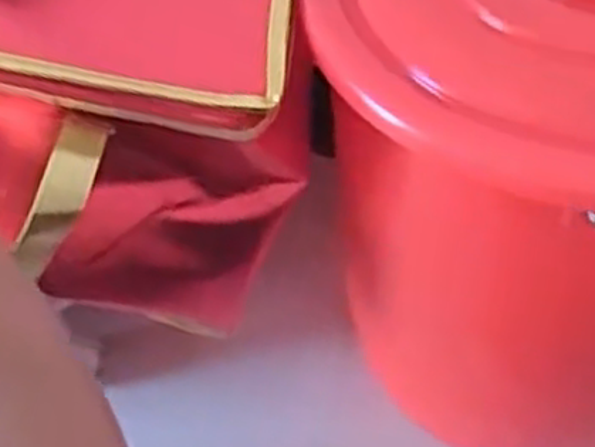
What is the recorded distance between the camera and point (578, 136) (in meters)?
0.510

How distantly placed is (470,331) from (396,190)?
15.9 centimetres

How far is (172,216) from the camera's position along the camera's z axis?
0.642m

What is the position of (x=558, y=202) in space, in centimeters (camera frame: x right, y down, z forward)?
(13.0, -1.1, 50.4)

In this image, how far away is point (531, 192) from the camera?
20.02 inches

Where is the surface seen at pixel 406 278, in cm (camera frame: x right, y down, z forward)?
(7.5, 3.8, 69.8)

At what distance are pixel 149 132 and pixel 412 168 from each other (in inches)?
5.98

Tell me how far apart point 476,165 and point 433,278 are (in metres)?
0.166

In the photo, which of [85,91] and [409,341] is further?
[409,341]

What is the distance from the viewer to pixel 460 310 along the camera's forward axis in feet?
2.277

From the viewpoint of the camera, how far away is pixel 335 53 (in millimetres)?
574

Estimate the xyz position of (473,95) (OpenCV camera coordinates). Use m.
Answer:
(0.094, -0.068, 0.539)

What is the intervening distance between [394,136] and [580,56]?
0.355 ft

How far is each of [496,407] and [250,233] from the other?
255 millimetres

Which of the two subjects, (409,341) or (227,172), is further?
(409,341)

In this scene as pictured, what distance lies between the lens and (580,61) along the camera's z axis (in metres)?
0.533

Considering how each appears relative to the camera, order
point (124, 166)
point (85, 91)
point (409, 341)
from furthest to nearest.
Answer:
point (409, 341), point (124, 166), point (85, 91)

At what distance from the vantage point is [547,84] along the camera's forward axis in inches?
20.83

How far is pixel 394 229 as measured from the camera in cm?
65.3

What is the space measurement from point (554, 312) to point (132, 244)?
0.887 feet

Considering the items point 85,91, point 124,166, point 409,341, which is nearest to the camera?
point 85,91

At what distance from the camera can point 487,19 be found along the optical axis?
0.560 m
